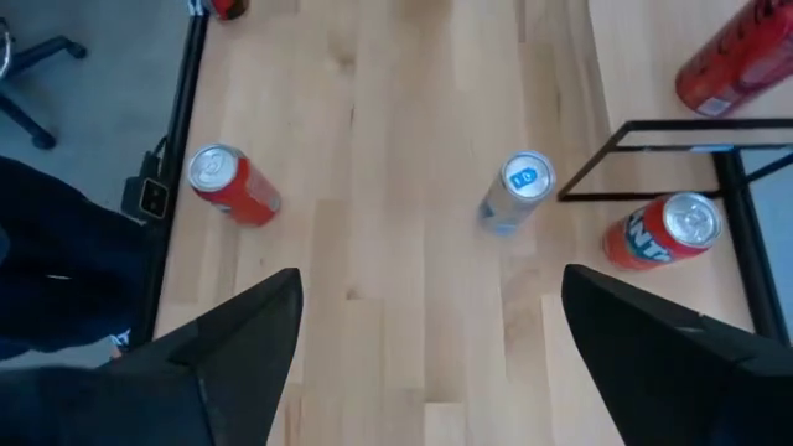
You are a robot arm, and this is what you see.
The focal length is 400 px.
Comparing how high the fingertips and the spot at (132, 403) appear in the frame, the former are higher.
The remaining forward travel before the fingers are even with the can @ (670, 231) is 26 centimeters.
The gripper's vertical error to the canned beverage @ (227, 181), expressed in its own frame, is 5 centimeters down.
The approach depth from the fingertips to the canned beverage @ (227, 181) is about 30 centimeters.
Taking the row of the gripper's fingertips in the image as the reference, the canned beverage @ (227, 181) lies above it.
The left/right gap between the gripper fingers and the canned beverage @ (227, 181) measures 18 centimeters to the left.
